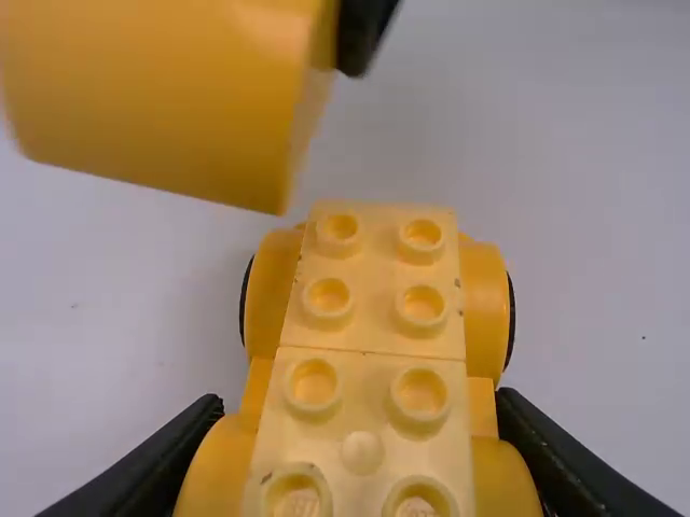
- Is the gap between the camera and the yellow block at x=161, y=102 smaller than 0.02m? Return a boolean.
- false
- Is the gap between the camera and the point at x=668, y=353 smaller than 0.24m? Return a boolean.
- true
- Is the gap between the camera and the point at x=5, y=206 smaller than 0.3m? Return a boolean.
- true
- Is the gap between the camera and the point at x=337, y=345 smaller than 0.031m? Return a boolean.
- false
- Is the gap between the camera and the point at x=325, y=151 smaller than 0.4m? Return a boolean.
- true
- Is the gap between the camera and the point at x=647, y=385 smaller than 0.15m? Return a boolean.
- true
